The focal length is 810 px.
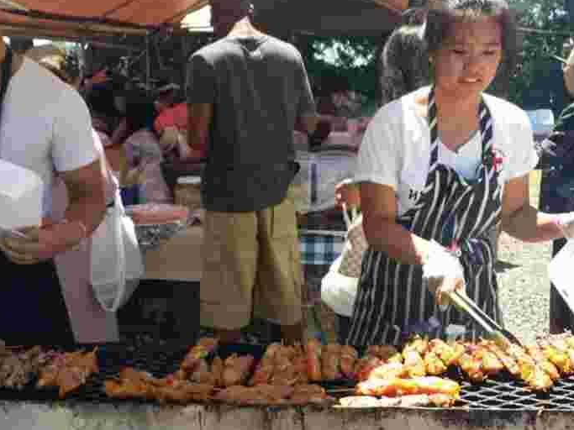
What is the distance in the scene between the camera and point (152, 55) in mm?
11941

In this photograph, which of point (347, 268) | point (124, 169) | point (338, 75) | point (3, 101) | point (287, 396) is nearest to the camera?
point (287, 396)

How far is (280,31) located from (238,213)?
6.67m

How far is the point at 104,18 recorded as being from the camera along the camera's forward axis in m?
9.57

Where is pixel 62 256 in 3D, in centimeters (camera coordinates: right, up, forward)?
(-112, -21, 401)

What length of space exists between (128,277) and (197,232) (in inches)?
33.4

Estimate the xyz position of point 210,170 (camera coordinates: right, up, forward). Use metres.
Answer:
(-0.41, 0.24, 4.37)

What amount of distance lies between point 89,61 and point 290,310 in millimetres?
7502

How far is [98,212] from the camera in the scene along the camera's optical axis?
267 cm

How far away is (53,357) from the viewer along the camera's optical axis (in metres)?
2.45

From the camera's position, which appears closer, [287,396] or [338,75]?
[287,396]

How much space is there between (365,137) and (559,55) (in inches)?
1144

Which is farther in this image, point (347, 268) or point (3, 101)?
point (347, 268)

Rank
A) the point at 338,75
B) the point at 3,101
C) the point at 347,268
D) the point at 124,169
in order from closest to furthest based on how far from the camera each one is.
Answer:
the point at 3,101
the point at 347,268
the point at 124,169
the point at 338,75

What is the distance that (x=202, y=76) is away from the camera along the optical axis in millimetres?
4231

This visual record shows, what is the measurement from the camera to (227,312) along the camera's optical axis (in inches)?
174

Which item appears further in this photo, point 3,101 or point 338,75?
point 338,75

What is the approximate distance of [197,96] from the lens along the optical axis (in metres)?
4.25

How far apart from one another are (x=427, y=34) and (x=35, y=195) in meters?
1.30

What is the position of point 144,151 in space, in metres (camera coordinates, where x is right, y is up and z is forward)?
(-1.00, 0.44, 5.62)

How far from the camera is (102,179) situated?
273 centimetres

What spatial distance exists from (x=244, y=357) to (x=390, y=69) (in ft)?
5.88

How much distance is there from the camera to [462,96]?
2.56 metres
